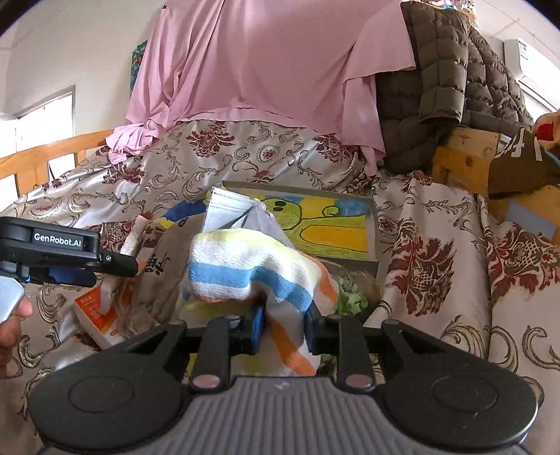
What is the distance between the surface at (x=408, y=138) and the jacket at (x=437, y=77), measured point to point? I need it in centimeters. Just the number.
20.8
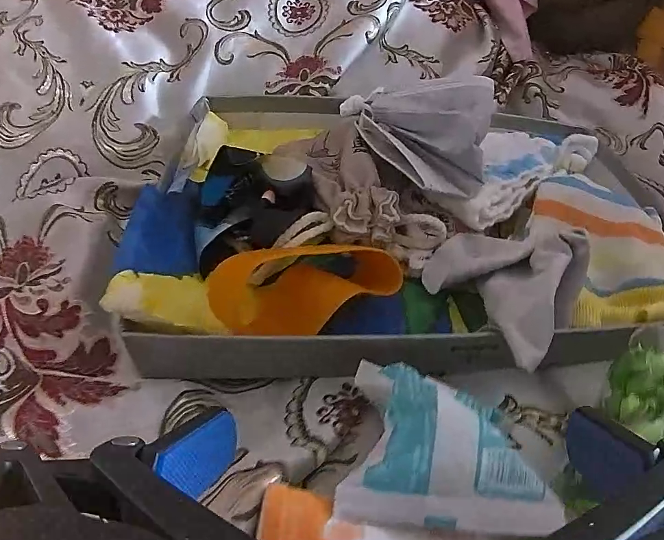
What is the distance between the orange strap at (x=300, y=289) and the floral satin bedspread at (x=19, y=159), measured point to point? I need it in centimeters. Just the number.
25.8
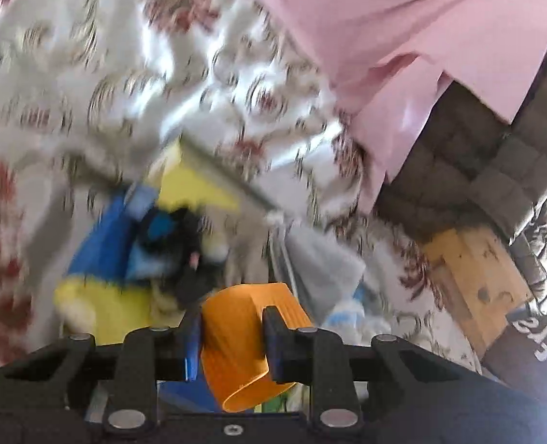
What is the distance between the orange cloth at (x=249, y=344) and the surface at (x=7, y=0), measured point to point? I need it in centimeters. Just the number.
35.1
